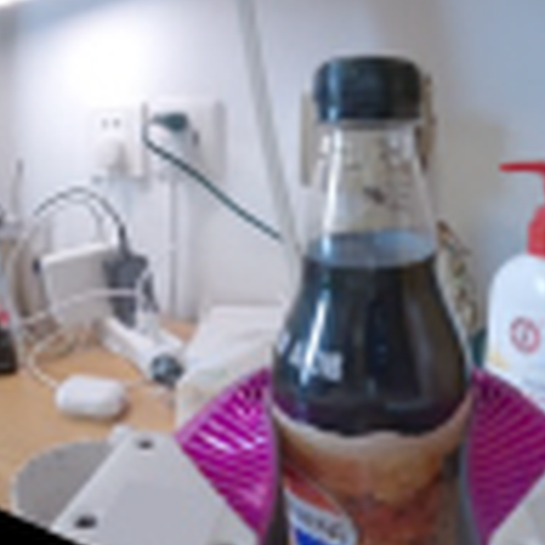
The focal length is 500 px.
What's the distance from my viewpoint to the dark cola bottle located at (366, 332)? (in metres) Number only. 0.10
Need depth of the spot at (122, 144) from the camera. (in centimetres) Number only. 55
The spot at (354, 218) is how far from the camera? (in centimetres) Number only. 10
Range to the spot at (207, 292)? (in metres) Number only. 0.57
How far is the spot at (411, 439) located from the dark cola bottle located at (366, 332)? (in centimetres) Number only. 3
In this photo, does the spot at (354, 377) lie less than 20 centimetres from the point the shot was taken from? Yes
